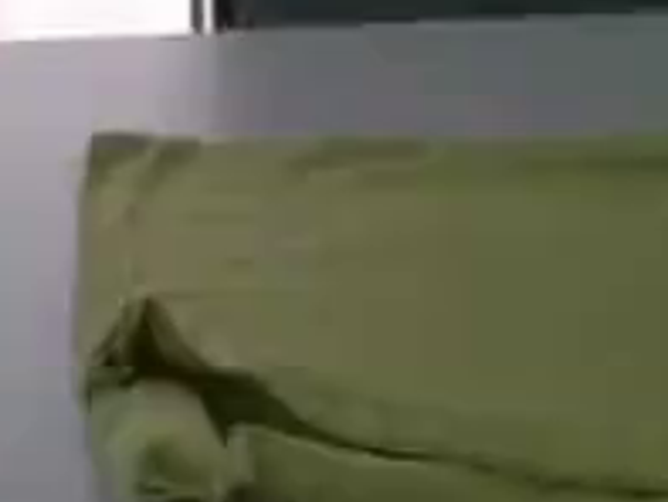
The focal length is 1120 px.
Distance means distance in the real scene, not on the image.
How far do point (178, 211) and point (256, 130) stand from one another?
0.095 metres

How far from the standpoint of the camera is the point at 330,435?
29.4 cm

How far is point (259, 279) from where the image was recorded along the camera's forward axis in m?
0.374

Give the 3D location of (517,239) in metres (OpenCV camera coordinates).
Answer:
(0.062, -0.004, 0.408)

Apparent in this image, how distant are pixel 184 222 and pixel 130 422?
0.134 metres

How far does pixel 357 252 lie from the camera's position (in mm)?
395

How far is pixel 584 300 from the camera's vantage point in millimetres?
370

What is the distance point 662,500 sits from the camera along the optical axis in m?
0.284

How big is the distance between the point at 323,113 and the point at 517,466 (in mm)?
264

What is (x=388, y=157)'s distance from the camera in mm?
461

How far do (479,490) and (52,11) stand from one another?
5.160 feet

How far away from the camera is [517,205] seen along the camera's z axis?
0.434 metres

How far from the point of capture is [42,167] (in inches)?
18.03

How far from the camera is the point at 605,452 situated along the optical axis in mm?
294

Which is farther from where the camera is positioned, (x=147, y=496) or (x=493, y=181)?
(x=493, y=181)

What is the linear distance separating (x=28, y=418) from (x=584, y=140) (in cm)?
27.7

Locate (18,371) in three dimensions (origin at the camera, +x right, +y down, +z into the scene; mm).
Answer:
(-94, 36, 322)

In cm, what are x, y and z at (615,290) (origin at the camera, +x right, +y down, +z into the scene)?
(8.8, 1.2, 37.8)

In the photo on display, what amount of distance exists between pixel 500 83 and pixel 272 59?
0.117 m
